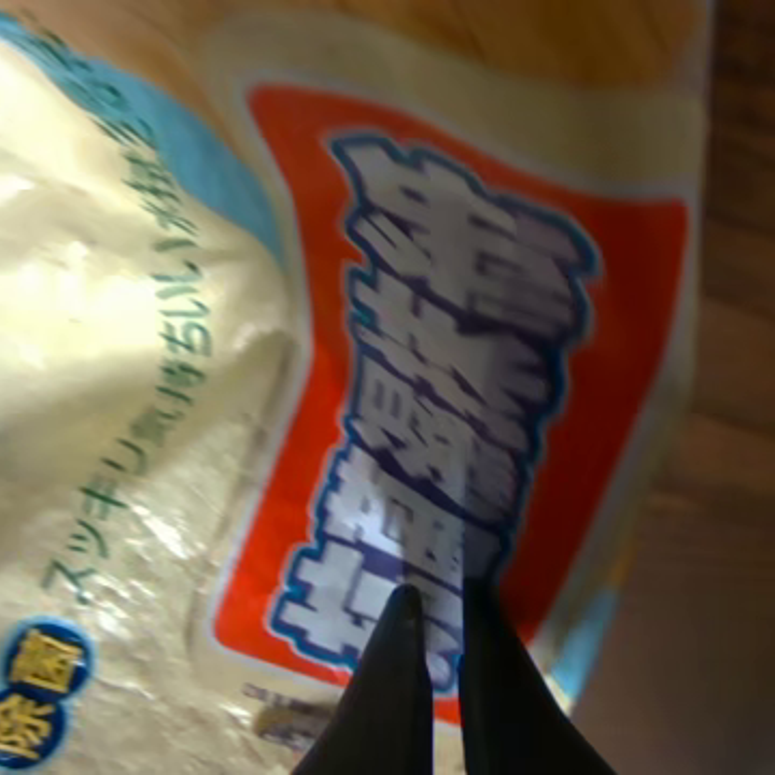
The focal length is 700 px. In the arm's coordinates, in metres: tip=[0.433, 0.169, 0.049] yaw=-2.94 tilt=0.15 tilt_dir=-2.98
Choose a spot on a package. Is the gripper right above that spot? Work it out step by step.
Package: pixel (265, 244)
Going straight down, the gripper lands at: (383, 434)
Gap right in the picture ≈ -0.020 m
Gap up in the picture ≈ 0.044 m
Picture right, in the arm's axes = (cos(yaw), sin(yaw)) = (cos(-2.94), sin(-2.94)) = (-0.980, -0.200)
Picture up, in the arm's axes = (-sin(yaw), cos(yaw)) = (0.200, -0.980)
Move = gap right × picture right + gap up × picture up = -0.020 × (-0.980, -0.200) + 0.044 × (0.200, -0.980) = (0.028, -0.039) m
Goal = tip + move = (0.433, 0.169) + (0.028, -0.039) = (0.461, 0.130) m
Distance to move = √(0.028² + (-0.039)²) = 0.048 m
Lined up (within 0.02 m)? 0.048 ≥ 0.02, so no
